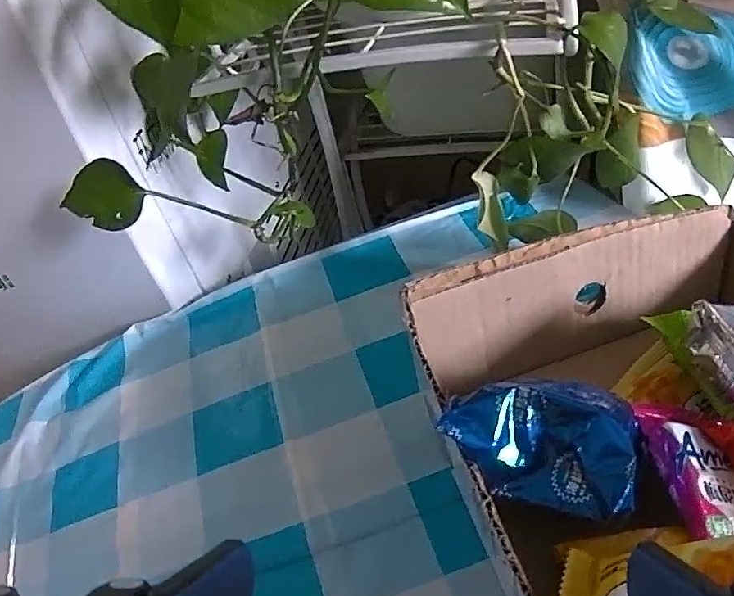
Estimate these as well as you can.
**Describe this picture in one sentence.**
An open cardboard box of shiny, colourful packets sits on a checked tablecloth, with a leafy trailing plant and a white rack behind it.

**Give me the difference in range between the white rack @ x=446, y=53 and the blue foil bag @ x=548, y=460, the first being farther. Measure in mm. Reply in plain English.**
107 mm, approximately.

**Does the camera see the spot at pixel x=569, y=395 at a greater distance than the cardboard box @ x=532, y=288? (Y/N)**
N

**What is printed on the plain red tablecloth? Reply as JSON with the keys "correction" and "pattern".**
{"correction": "the tablecloth is not plain red; it is teal, light blue and white", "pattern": "checks"}

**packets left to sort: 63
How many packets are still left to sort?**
63 packets

